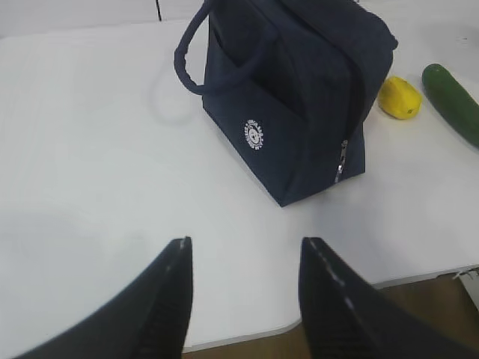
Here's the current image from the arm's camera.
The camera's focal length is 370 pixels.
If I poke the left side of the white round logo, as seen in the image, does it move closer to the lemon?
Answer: Yes
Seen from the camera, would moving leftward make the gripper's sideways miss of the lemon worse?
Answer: Yes
